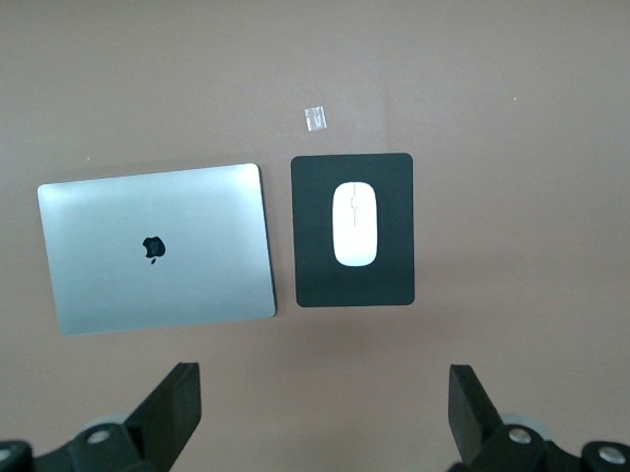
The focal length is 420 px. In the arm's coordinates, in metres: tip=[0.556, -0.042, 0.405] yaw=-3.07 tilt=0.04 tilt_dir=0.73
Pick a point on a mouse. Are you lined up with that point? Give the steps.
Mouse: pixel (354, 209)
Going straight down, the gripper lands at: (353, 228)
Gap right in the image ≈ 0.002 m
Gap up in the image ≈ 0.024 m
Image right, in the arm's axes = (cos(yaw), sin(yaw)) = (cos(-3.07), sin(-3.07)) = (-0.997, -0.072)
Image up, in the arm's axes = (-sin(yaw), cos(yaw)) = (0.072, -0.997)
Move = gap right × image right + gap up × image up = 0.002 × (-0.997, -0.072) + 0.024 × (0.072, -0.997) = (0.000, -0.024) m
Target = tip + move = (0.556, -0.042) + (0.000, -0.024) = (0.556, -0.066) m
Length of the move = √(0.000² + (-0.024)²) = 0.024 m
Lined up (within 0.02 m)? 0.024 ≥ 0.02, so no
